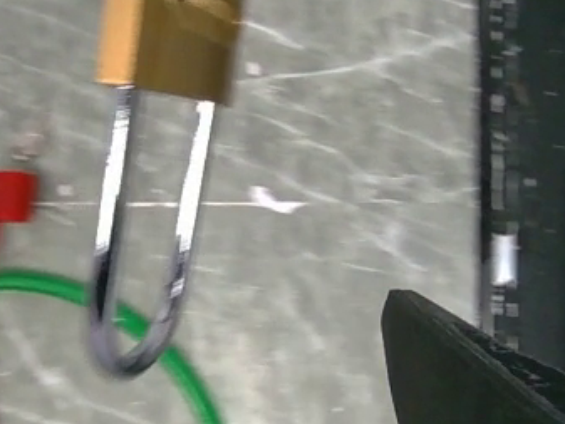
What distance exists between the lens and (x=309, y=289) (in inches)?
17.60

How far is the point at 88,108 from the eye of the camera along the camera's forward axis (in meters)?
0.459

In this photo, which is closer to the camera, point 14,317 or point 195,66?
point 195,66

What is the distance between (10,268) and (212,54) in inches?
13.16

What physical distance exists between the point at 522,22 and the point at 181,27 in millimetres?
344

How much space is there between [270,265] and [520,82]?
7.25 inches

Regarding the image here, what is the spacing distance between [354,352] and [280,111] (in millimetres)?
154

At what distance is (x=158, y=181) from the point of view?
0.454 metres

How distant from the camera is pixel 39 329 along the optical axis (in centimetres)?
45.2

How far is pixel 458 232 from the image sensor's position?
1.463 feet

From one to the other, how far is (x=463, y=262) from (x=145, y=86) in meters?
0.330

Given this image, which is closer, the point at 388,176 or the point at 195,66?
the point at 195,66

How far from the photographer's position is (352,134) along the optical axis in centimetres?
45.1

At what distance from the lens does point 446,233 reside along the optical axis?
0.446 metres

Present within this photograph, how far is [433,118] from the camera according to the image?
17.71 inches

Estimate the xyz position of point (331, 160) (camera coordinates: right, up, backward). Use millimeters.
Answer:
(28, 32, -451)

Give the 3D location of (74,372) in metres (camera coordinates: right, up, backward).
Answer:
(-0.133, -0.103, -0.450)

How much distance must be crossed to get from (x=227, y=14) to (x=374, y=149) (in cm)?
28.7

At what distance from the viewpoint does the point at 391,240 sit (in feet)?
1.466

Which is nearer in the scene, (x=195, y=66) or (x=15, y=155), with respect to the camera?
(x=195, y=66)

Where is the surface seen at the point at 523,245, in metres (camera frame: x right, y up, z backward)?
(0.140, -0.020, -0.443)
